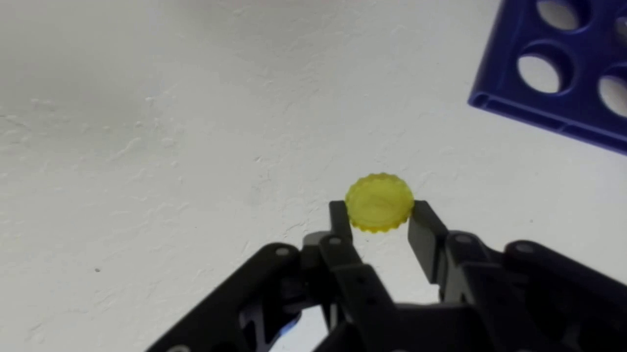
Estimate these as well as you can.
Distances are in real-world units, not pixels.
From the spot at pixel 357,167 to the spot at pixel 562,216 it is 33.5 centimeters.
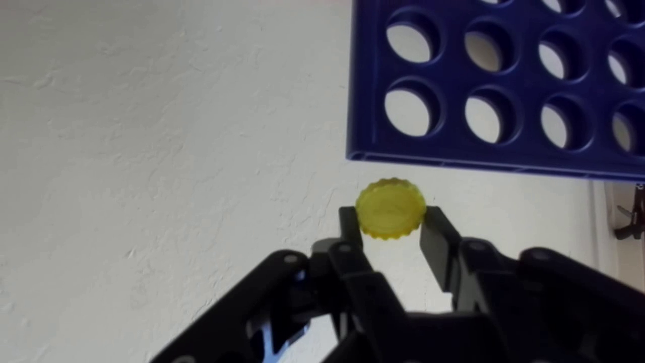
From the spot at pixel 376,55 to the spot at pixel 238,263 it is 18.4 centimeters.
